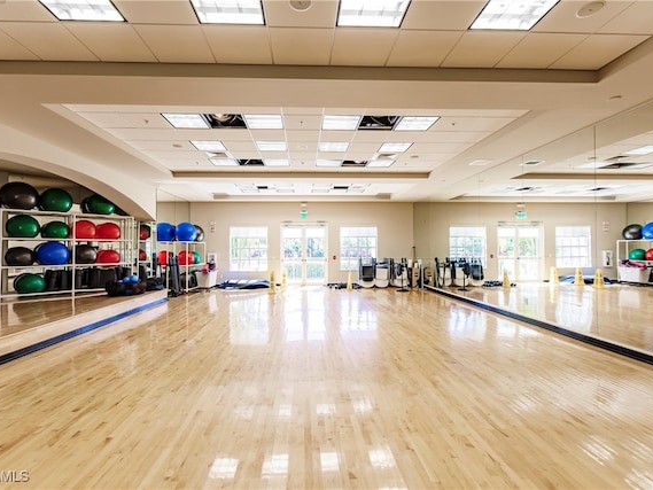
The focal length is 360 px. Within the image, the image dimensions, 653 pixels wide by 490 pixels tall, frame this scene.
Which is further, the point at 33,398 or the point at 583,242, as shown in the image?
the point at 583,242

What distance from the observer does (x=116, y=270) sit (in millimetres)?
8622

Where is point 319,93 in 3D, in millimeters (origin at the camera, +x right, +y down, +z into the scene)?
(-76, -1609, 3872)

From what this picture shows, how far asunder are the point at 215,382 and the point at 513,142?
5.53m

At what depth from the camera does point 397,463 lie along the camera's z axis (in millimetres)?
2173

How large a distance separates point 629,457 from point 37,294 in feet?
29.1

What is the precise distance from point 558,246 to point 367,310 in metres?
4.17

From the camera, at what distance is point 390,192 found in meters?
11.5

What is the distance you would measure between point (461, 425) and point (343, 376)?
1.28m

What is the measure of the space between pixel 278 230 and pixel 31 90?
933 centimetres

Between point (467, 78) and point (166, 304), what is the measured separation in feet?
25.6

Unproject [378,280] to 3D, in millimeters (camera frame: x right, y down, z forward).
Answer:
(1708, 1182, 12185)

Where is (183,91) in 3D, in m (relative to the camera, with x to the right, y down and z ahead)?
(-1.52, -1.62, 3.81)

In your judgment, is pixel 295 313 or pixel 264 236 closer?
pixel 295 313

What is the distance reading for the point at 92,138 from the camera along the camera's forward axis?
5362mm

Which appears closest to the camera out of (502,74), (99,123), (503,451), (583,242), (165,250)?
(503,451)

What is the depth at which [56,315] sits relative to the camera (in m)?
5.55

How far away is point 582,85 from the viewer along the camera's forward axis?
3786 millimetres

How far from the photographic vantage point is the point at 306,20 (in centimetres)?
295

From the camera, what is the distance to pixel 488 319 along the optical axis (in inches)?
266

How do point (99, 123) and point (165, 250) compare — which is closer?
point (99, 123)

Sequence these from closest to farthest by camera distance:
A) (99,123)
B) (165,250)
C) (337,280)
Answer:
(99,123), (165,250), (337,280)

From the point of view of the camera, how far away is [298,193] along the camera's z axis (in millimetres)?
11457
